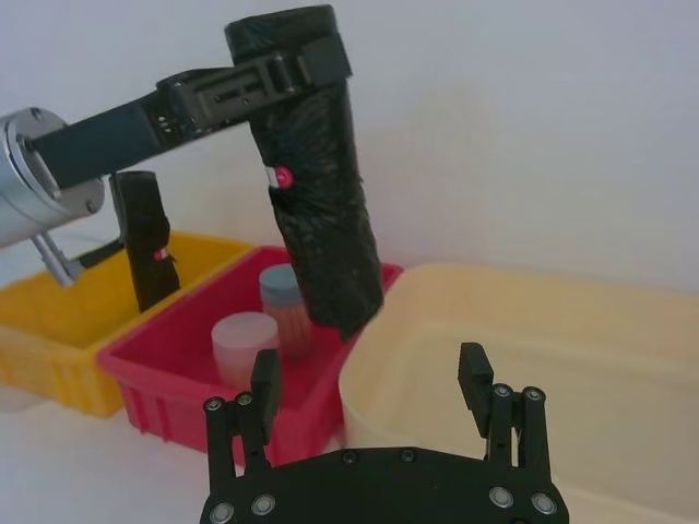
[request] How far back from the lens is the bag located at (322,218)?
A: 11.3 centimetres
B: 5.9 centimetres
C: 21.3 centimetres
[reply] C
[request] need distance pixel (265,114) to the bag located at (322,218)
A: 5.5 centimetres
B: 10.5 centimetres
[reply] A
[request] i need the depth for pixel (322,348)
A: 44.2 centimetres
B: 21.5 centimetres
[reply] A
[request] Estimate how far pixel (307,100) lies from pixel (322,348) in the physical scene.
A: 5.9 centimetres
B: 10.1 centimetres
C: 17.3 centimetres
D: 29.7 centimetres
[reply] D
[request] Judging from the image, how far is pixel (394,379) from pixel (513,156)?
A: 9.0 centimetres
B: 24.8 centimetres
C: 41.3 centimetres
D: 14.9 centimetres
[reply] B
